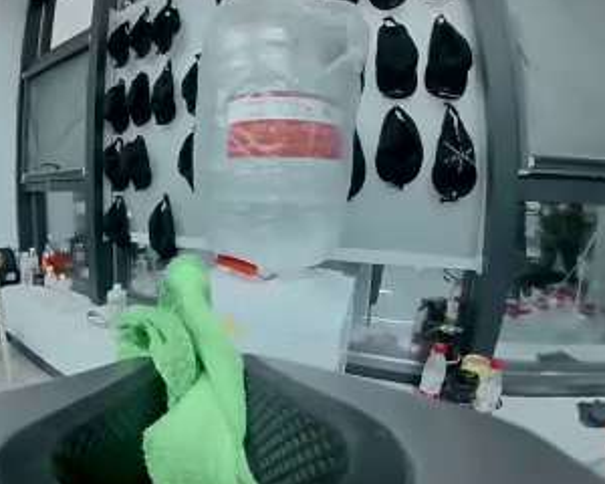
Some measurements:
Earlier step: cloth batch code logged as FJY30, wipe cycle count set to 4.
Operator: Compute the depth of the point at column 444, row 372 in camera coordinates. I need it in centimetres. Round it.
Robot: 85 cm
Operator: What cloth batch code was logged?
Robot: The logged cloth batch code was FJY30.
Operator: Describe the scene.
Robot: A large clear water jug with a red and white label stands upside down on a white base in the middle of the view. Behind it, rows of black caps hang on a pale wall panel between dark-framed windows. A green cloth is in front, and small bottles stand on white surfaces to the left and right.
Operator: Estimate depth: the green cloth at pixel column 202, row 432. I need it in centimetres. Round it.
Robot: 9 cm
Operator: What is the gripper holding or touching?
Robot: It appears to be holding a bright green cloth.
